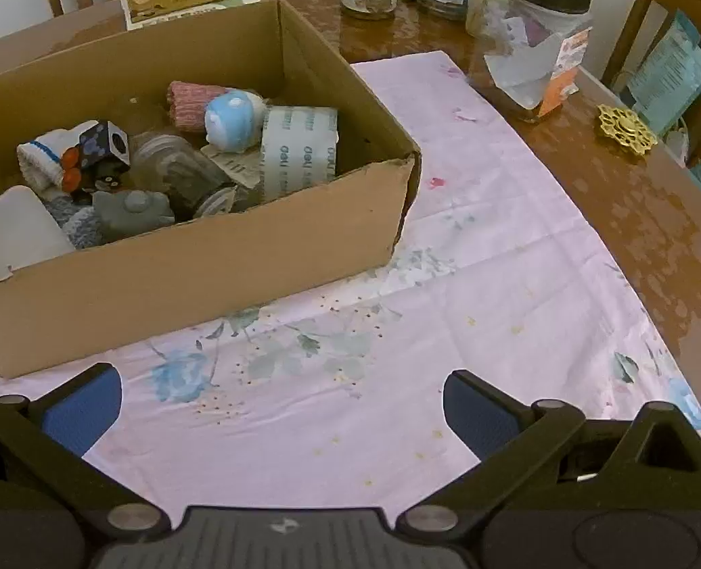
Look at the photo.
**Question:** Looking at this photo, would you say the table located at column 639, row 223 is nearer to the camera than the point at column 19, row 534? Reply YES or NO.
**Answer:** NO

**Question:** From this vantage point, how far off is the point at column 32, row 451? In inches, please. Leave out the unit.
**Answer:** 2.5

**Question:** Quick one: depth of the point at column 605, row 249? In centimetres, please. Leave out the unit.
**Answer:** 38.3

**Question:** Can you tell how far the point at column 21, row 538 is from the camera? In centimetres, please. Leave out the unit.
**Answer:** 4.5

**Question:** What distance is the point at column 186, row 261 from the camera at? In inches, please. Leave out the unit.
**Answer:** 9.9

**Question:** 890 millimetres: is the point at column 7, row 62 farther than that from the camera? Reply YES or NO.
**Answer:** NO

